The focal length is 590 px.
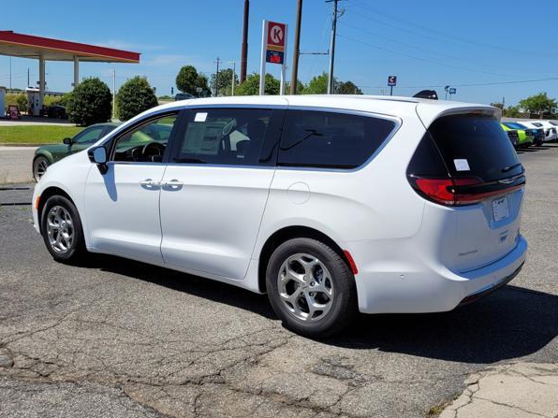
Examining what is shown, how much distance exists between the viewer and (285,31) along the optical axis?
21643 mm

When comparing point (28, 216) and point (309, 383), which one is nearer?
point (309, 383)

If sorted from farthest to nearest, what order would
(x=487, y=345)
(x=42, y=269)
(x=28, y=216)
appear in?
(x=28, y=216) → (x=42, y=269) → (x=487, y=345)

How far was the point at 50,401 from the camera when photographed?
10.9 feet

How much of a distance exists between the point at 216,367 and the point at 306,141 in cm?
177

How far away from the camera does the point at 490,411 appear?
339cm

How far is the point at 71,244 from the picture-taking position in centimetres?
602

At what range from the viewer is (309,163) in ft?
14.3

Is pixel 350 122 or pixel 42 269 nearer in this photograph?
pixel 350 122

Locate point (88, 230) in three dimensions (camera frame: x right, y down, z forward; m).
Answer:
(-1.90, 0.21, 5.84)

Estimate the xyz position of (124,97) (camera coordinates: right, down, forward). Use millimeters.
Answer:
(-9334, -6713, 35239)

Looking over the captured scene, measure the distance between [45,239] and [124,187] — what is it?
1.47m

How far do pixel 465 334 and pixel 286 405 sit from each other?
1.85m

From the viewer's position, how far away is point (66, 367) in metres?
3.77

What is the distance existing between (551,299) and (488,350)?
162cm

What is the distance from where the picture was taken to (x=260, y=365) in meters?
3.92

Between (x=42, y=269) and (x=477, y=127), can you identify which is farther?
(x=42, y=269)

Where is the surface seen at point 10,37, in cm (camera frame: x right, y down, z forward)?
(-1760, -1124, 3831)

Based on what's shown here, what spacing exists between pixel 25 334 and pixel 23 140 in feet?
75.7

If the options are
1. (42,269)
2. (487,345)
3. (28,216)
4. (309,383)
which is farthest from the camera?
(28,216)

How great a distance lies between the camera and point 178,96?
2435 inches

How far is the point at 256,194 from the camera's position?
14.8ft

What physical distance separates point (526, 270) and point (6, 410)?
538cm
